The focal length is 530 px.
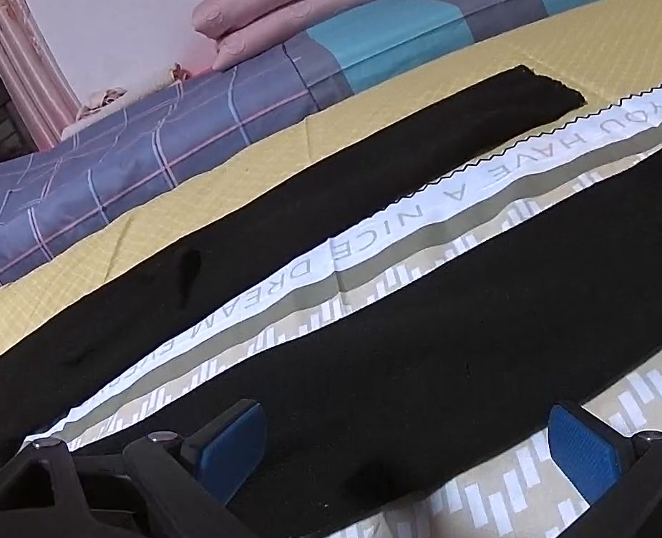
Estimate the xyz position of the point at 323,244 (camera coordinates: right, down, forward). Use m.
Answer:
(-0.005, -0.016, 0.355)

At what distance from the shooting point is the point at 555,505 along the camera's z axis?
0.486 feet

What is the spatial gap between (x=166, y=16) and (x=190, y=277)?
1.36m

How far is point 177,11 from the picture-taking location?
1449 millimetres

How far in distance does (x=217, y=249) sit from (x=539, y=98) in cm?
27.4

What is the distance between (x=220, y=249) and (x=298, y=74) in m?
0.66

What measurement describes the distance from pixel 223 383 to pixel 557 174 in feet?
0.72

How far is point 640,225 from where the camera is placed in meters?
0.22

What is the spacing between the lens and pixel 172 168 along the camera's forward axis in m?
0.99

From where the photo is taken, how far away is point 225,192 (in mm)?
513

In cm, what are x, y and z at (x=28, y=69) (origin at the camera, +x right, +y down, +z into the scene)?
(-101.9, -64.7, 147.7)

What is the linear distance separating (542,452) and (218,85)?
3.720 feet

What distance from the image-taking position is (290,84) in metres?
0.97

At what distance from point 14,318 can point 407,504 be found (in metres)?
0.53

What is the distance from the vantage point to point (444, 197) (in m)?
0.32

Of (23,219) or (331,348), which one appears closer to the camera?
(331,348)

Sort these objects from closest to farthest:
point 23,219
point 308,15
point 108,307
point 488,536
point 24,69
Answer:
point 488,536 → point 108,307 → point 23,219 → point 308,15 → point 24,69

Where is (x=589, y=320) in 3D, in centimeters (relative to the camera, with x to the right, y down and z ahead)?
(10.3, 2.1, 19.7)

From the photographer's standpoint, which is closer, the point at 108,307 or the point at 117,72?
the point at 108,307

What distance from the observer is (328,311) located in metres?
0.29

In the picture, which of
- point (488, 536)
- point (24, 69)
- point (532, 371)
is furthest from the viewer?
point (24, 69)

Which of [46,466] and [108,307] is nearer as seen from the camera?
[46,466]

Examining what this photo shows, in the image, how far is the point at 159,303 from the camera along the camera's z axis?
39.7 cm
